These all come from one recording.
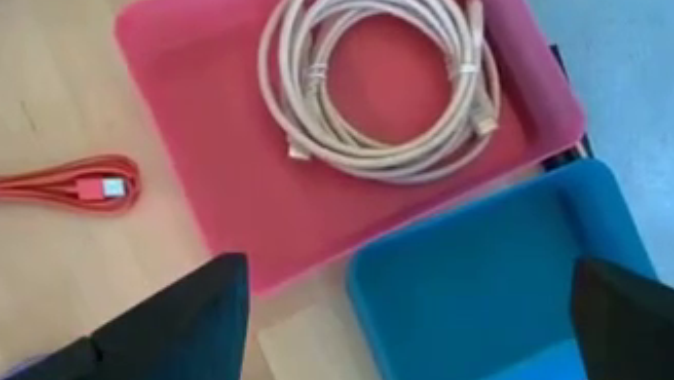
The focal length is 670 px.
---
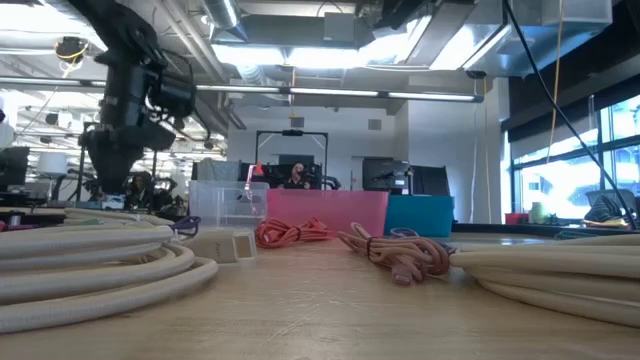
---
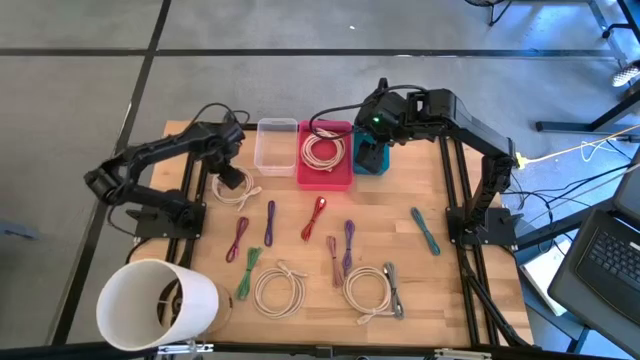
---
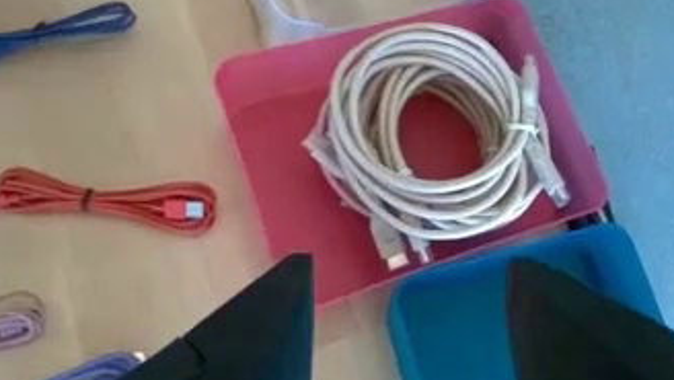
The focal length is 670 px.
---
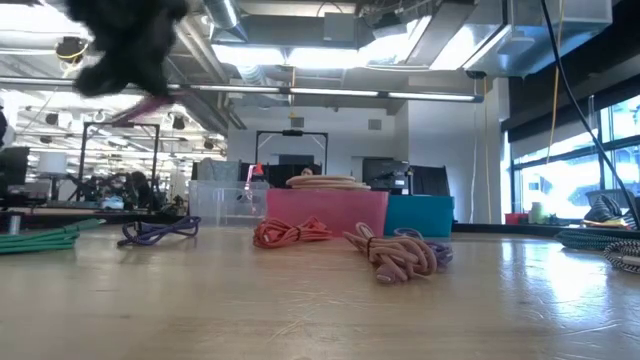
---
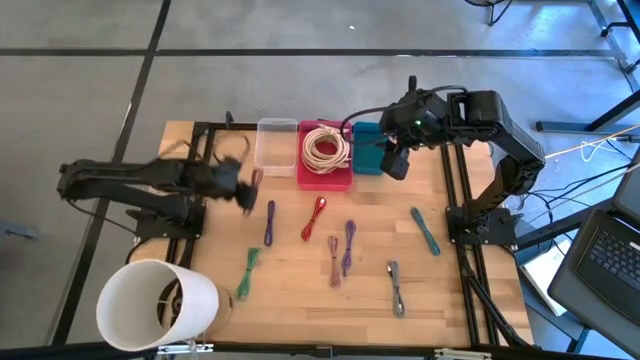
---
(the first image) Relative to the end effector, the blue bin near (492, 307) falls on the right.
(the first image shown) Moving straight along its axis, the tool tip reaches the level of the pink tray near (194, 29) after 0.35 m.
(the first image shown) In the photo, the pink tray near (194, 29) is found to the left of the gripper.
